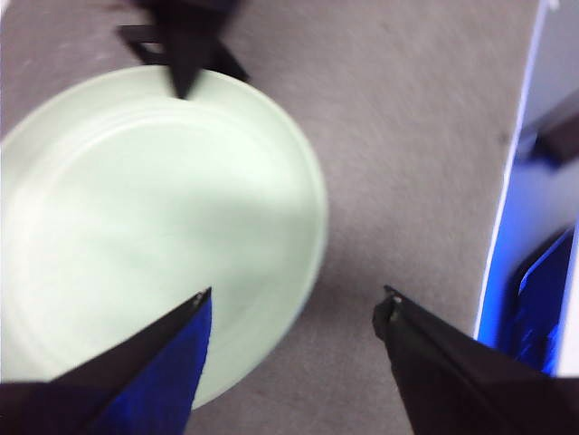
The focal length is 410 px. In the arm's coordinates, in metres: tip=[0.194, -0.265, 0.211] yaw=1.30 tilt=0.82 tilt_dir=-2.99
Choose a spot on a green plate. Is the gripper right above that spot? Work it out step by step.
Green plate: pixel (146, 197)
Where the gripper would land: (407, 343)
Offset right in the image: about -0.126 m
Offset up in the image: about 0.083 m
Image right, in the arm's axes = (cos(yaw), sin(yaw)) = (cos(1.30), sin(1.30)) = (0.267, 0.964)
Image up, in the arm's axes = (-sin(yaw), cos(yaw)) = (-0.964, 0.267)
Move = offset right * image right + offset up * image up = -0.126 * (0.267, 0.964) + 0.083 * (-0.964, 0.267) = (-0.114, -0.099) m
Goal = tip + move = (0.194, -0.265) + (-0.114, -0.099) = (0.080, -0.364) m
Length of the move = sqrt((-0.114)^2 + (-0.099)^2) = 0.151 m
Lined up (within 0.02 m)? 0.151 >= 0.02, so no
